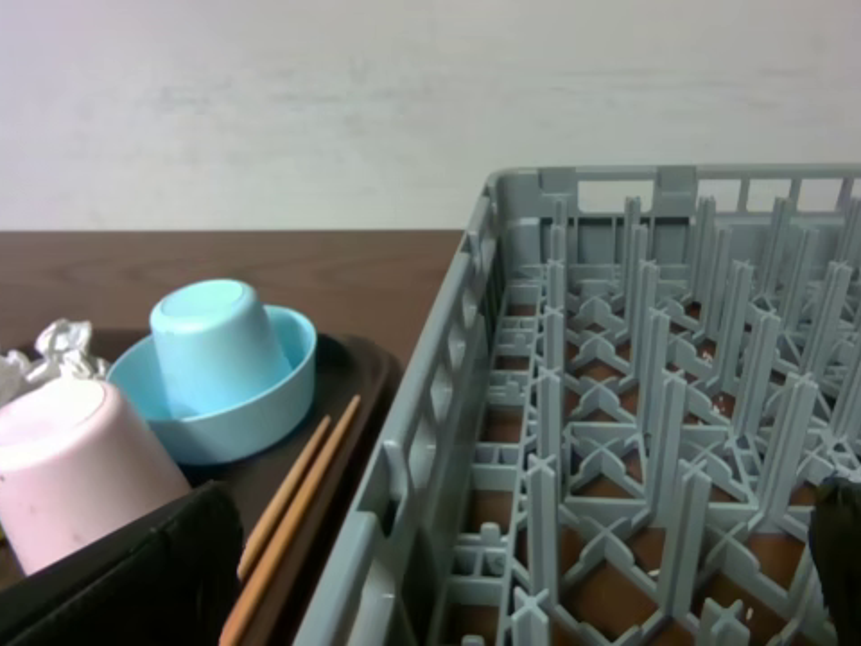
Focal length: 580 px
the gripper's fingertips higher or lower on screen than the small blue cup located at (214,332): Lower
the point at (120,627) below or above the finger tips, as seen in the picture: Below
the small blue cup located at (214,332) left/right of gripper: Left
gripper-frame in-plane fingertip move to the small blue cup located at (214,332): 15.9 cm left, then 6.1 cm down
